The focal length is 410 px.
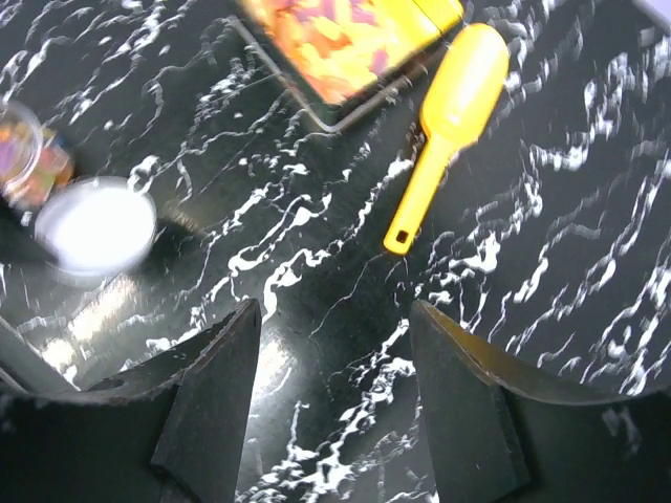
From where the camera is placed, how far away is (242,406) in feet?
0.399

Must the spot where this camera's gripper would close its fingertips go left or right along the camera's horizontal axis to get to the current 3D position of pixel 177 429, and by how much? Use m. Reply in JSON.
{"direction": "left", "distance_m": 0.028}

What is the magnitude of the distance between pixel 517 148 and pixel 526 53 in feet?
0.363

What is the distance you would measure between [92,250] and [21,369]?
164 millimetres

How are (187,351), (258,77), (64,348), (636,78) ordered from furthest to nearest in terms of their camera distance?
(636,78) → (258,77) → (64,348) → (187,351)

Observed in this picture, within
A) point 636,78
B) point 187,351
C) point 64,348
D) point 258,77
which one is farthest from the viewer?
point 636,78

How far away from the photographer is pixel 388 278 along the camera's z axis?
40.1 centimetres

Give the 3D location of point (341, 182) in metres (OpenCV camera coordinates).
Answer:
(0.002, -0.073, 0.410)

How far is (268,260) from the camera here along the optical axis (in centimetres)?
39.5

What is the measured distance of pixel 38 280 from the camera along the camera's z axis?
37.6cm

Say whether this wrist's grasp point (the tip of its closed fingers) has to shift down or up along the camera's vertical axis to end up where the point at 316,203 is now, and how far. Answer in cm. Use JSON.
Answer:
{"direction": "up", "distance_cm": 7.1}

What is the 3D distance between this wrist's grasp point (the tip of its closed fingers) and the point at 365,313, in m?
0.250

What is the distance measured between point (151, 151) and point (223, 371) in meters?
0.360

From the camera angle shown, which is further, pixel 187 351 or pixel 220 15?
pixel 220 15

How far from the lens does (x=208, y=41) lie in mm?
419

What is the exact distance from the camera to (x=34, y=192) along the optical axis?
1.192 feet

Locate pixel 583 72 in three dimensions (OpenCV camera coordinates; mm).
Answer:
(269, -202, 448)

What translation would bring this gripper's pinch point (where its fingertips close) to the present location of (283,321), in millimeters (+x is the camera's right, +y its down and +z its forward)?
(-51, 42, 239)

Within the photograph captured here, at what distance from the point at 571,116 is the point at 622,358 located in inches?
10.17

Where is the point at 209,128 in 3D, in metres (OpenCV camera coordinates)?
(-0.130, -0.127, 0.407)

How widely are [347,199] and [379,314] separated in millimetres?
117

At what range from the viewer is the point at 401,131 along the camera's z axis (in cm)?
42.2

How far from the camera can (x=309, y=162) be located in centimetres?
41.0

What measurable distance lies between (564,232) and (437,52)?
232 millimetres

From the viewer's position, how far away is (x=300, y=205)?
1.325 feet

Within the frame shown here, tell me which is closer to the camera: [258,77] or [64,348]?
[64,348]

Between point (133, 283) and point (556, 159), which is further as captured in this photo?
point (556, 159)
